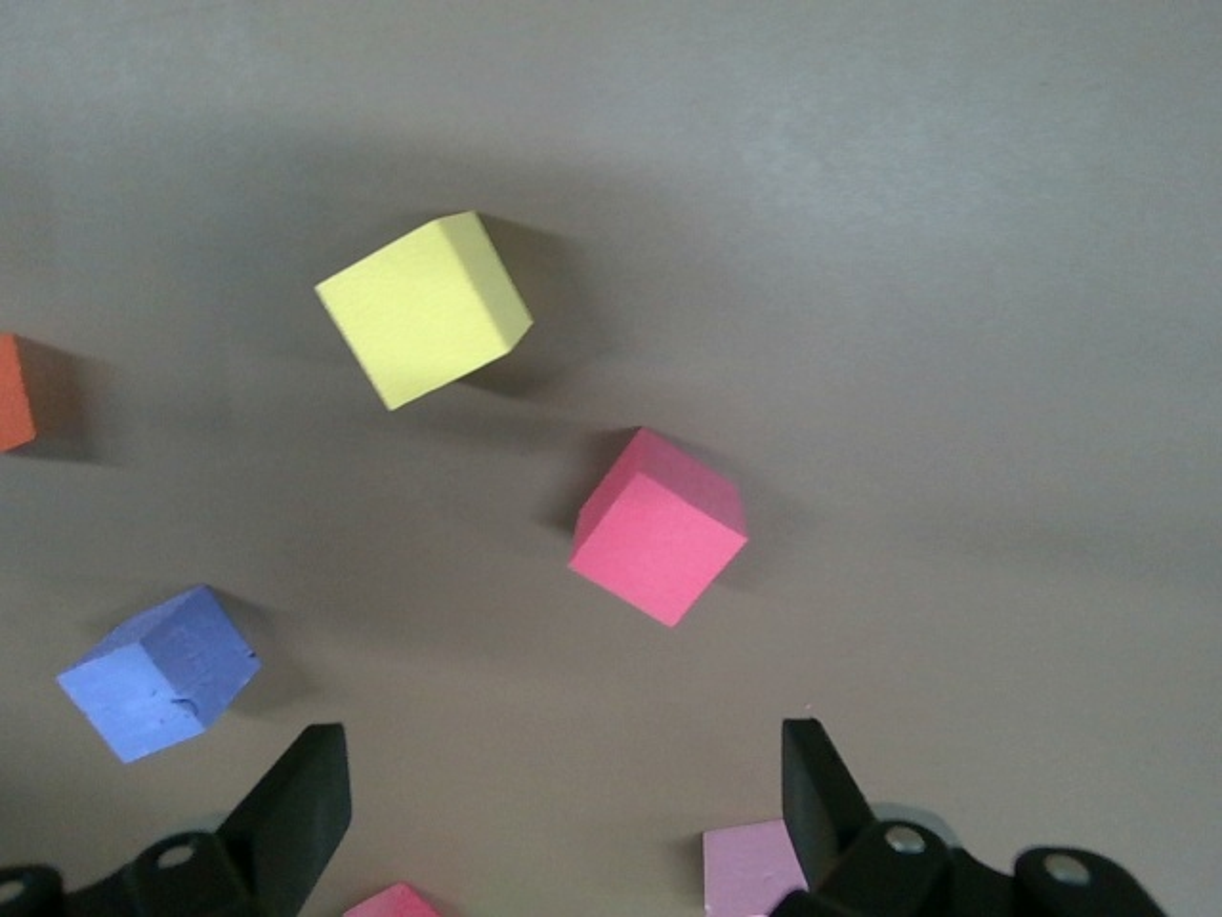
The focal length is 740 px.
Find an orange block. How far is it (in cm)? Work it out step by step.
Position in the image: (14, 400)
Opposite edges: (18, 348), (18, 446)
Apparent size = 446 - 348 = 98 px
Real size: about 5.1 cm
Distance = focal length * real size / apparent size = 740 * 5.1 / 98 = 38.5 cm
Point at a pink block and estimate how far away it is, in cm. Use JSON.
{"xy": [659, 526], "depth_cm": 33.1}
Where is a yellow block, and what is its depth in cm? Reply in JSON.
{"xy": [426, 310], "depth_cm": 29.7}
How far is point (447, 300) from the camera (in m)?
0.295
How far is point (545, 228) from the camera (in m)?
0.344
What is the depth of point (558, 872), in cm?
49.1
